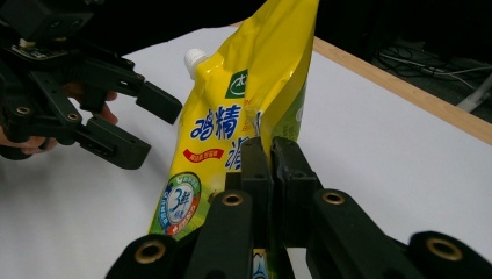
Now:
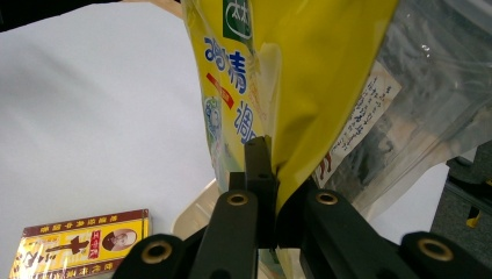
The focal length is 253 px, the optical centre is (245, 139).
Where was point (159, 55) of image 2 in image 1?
hidden
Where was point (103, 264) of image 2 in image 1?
out of view
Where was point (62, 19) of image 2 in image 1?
[168, 45]
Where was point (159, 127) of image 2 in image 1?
hidden
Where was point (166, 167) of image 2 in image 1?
out of view
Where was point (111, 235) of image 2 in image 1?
out of view
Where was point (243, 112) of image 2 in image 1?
moved
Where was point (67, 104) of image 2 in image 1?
hidden
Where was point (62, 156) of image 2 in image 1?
out of view
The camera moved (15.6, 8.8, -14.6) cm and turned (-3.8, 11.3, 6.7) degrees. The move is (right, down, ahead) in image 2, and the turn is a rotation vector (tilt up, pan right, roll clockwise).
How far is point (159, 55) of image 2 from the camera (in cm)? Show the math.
In image 1: hidden, so can't triangulate
Depth by eye ~ 48.7 cm
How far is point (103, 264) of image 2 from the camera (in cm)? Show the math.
In image 1: out of view, so can't triangulate
Depth by eye ~ 23.9 cm
